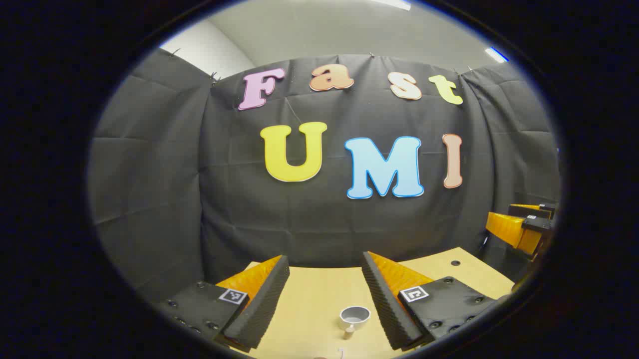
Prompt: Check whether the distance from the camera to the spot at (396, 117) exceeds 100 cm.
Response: No

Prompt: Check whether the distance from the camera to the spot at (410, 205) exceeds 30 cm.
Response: Yes

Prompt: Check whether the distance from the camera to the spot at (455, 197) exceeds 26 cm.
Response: Yes

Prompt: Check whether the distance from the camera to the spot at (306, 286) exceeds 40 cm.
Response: Yes

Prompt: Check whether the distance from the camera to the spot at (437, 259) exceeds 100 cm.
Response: No

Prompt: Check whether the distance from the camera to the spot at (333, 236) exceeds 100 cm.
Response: No

